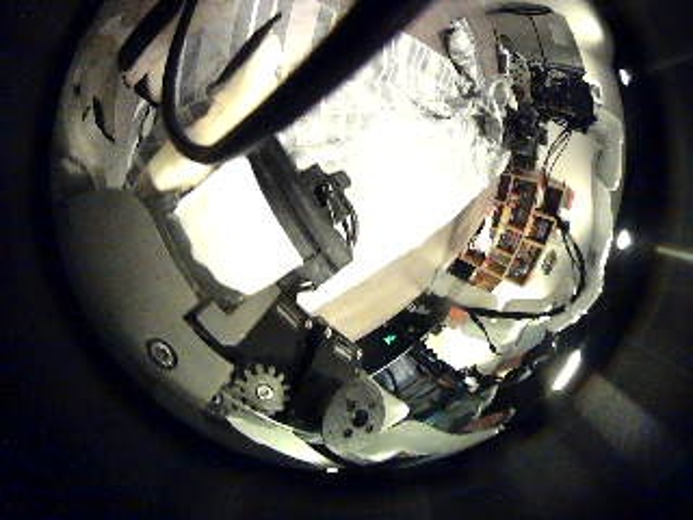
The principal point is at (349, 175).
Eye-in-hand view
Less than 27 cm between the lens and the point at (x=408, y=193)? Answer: yes
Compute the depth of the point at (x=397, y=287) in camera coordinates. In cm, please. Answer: Somewhere near 26.6 cm.
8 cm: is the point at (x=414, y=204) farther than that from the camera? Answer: yes
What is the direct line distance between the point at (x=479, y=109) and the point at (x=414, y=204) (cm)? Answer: I get 19.7 cm.
